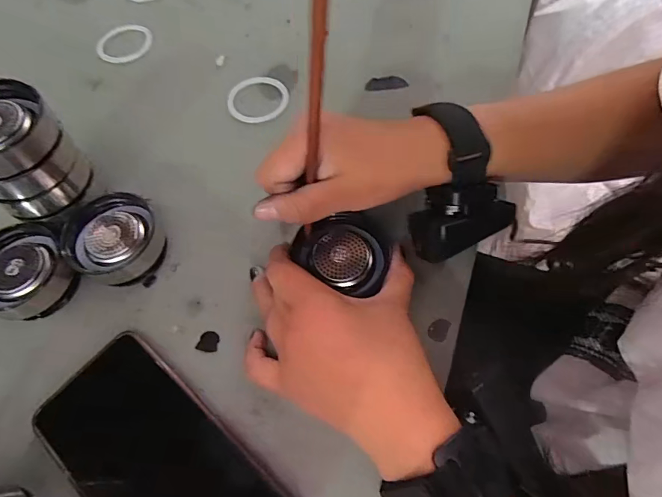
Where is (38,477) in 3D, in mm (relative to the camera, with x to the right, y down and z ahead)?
(-172, 135, 250)

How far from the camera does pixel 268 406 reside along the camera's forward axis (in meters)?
0.26

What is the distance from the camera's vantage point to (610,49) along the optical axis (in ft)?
1.63

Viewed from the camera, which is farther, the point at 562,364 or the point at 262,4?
the point at 262,4

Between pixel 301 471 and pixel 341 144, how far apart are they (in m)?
0.19

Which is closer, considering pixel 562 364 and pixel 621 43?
pixel 562 364

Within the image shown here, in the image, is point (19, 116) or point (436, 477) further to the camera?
point (19, 116)

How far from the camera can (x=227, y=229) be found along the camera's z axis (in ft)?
1.06

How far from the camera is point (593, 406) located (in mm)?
263

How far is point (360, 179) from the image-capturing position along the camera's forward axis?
0.25 metres

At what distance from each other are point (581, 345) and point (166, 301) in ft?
0.98

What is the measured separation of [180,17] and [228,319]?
1.145 feet

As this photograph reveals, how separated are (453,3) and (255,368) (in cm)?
42.3

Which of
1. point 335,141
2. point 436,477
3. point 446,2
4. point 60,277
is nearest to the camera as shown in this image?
point 436,477

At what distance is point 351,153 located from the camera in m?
0.24

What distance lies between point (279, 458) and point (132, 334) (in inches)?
4.93

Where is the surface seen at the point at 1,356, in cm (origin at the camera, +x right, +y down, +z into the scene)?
(-22.5, 7.4, 28.8)

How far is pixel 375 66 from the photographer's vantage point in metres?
0.39

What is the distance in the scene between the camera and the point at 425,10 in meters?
0.44

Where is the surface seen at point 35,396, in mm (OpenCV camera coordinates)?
(-191, 96, 274)

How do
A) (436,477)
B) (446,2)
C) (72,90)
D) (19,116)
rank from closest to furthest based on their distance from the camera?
1. (436,477)
2. (19,116)
3. (72,90)
4. (446,2)

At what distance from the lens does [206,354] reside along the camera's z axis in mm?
282

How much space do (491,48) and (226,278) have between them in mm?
334
